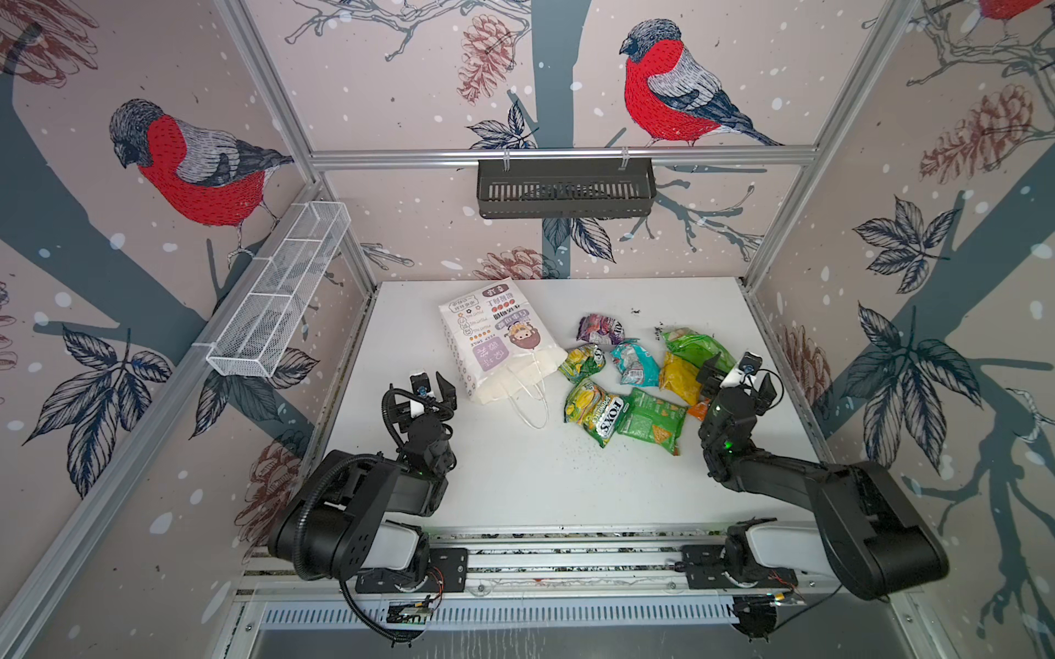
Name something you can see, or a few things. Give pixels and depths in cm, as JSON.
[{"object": "black hanging basket", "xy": [503, 190], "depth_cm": 95.0}, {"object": "aluminium frame crossbar", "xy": [621, 158], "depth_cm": 91.6}]
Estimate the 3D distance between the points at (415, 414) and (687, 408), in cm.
60.0
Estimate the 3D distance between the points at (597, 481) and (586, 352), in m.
0.294
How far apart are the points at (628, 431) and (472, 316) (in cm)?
46.3
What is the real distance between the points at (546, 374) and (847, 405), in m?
0.671
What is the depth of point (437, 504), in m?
0.682
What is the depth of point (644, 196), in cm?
94.0
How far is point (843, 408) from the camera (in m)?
0.888
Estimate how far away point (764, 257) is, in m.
1.180
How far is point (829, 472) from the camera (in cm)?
49.2
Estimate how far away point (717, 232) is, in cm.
114.2
